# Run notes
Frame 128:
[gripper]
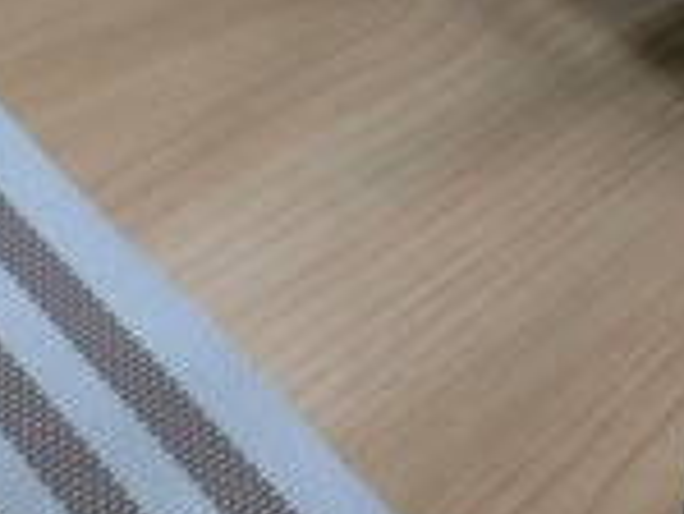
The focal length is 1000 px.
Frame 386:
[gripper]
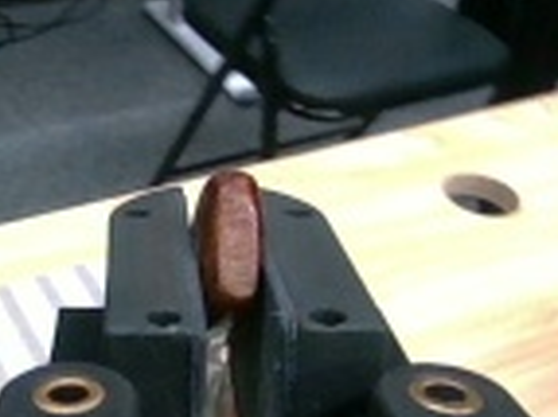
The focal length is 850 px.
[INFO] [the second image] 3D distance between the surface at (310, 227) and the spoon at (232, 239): 11mm.
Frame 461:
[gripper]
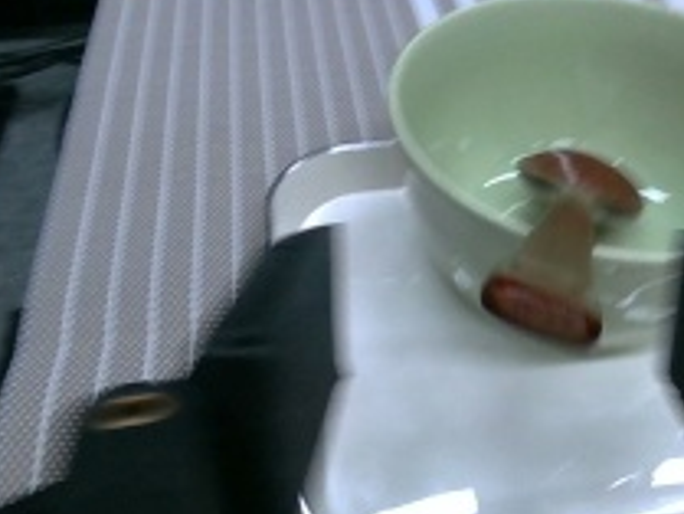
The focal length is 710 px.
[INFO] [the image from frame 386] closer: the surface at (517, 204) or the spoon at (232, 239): The spoon at (232, 239).
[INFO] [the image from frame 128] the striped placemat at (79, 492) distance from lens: 173mm.
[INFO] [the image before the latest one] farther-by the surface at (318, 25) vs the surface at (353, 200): 627mm.
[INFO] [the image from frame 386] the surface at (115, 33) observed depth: 2085mm.
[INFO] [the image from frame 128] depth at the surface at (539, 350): 224mm.
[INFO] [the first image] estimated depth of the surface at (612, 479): 207mm.
